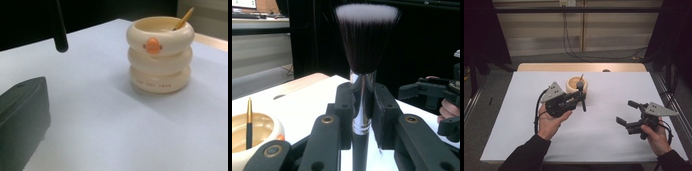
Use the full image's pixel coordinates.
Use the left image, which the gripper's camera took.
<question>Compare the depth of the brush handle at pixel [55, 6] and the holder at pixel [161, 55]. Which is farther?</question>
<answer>The holder is the more distant one.</answer>
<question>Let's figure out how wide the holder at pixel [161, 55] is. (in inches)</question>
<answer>I'd estimate 3.7in.</answer>
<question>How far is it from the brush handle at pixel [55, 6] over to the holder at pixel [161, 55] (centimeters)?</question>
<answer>I get 15.5cm.</answer>
